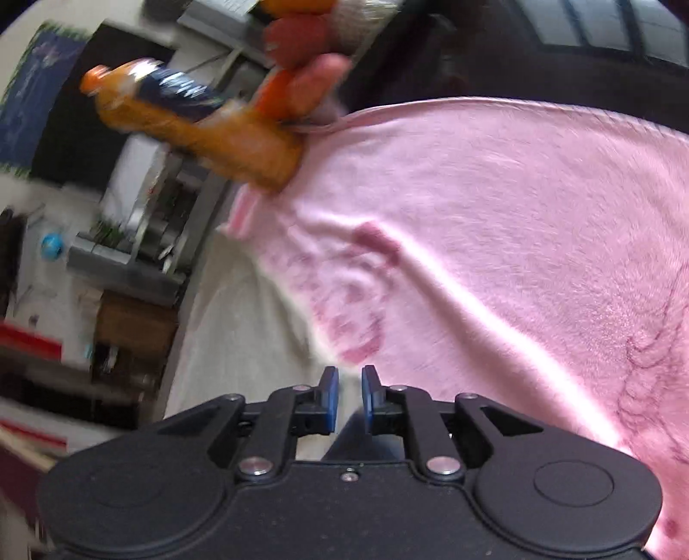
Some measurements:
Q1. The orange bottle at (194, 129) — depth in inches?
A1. 10.7 in

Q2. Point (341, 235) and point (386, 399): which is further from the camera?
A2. Point (341, 235)

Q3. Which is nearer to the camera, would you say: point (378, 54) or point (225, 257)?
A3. Point (378, 54)

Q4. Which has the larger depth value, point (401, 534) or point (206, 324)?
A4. Point (206, 324)

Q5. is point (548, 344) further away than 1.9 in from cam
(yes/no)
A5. Yes

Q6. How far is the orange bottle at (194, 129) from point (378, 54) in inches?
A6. 8.2 in

